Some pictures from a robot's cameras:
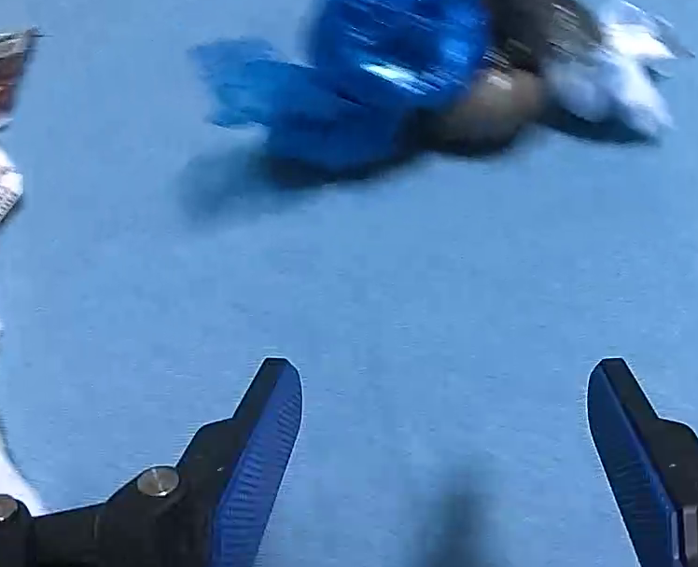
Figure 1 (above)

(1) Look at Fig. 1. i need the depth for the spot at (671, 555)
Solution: 6.3 cm
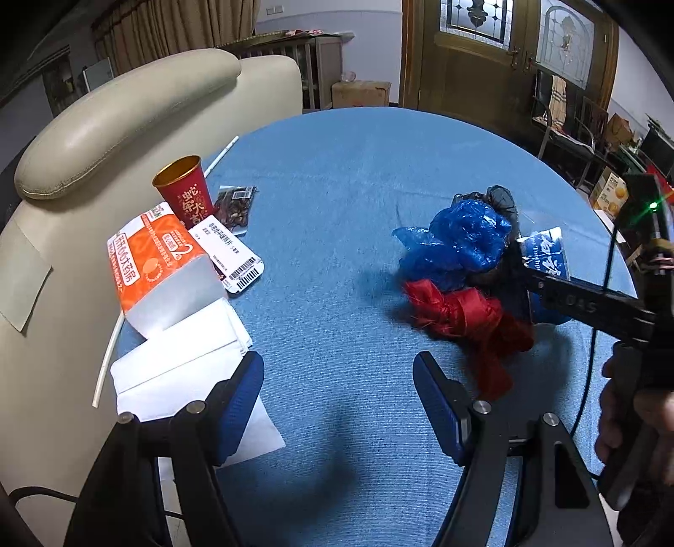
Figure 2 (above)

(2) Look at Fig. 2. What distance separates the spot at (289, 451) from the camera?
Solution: 16.1 cm
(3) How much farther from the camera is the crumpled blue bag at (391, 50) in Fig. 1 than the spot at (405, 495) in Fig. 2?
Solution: 5.7 cm
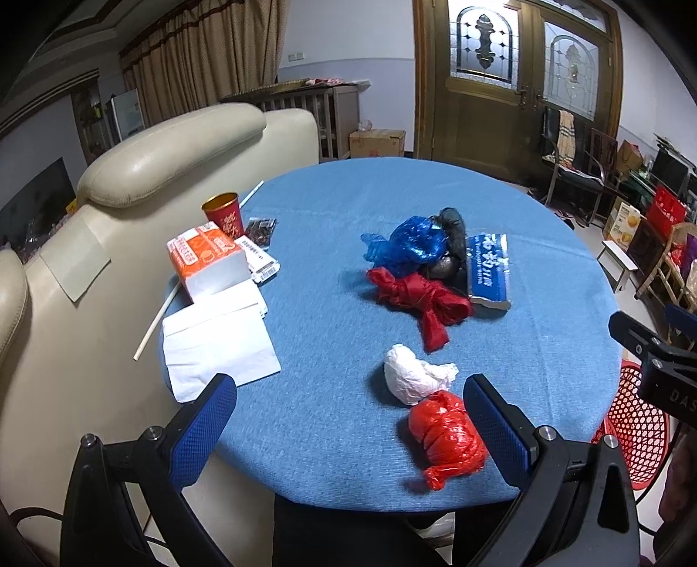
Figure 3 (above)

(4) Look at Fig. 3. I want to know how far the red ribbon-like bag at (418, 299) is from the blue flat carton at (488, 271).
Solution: 9.5 cm
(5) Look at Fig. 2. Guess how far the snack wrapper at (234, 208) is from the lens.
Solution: 30.4 cm
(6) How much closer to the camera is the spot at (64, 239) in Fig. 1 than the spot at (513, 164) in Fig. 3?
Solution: 184.6 cm
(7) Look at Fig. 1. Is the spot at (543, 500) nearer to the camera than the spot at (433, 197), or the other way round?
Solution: The spot at (543, 500)
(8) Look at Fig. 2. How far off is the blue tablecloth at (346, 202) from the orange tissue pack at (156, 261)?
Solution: 22.8 cm
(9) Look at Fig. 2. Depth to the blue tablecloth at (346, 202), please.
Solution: 31.2 cm
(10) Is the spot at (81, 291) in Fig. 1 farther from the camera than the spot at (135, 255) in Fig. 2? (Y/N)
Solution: Y
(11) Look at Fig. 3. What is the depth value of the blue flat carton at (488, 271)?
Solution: 28.8 cm
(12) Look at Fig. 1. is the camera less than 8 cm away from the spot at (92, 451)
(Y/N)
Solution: N
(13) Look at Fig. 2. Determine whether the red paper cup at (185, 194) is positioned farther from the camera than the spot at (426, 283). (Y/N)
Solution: Y
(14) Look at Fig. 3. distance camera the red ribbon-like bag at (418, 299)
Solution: 29.9 cm
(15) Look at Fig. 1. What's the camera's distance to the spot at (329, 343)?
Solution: 20.1 cm
